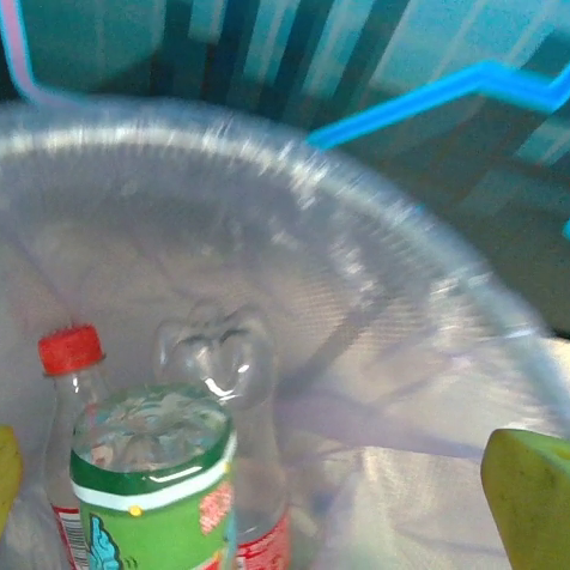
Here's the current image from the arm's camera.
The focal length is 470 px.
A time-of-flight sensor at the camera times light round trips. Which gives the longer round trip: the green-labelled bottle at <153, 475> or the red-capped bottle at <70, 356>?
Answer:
the red-capped bottle
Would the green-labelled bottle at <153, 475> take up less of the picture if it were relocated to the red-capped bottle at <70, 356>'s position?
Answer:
yes
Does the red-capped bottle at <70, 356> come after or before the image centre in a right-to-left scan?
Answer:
after
